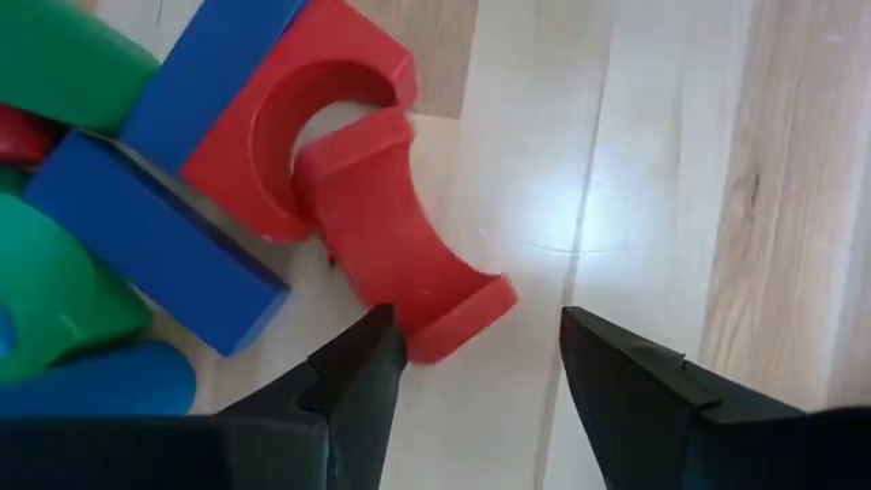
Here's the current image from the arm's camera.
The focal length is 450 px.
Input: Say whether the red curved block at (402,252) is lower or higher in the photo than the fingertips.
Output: Higher.
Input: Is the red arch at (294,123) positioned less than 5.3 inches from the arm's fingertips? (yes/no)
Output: Yes.
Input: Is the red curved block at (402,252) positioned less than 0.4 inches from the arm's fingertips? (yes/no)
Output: No.
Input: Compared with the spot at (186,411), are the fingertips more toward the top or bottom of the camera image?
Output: Top.
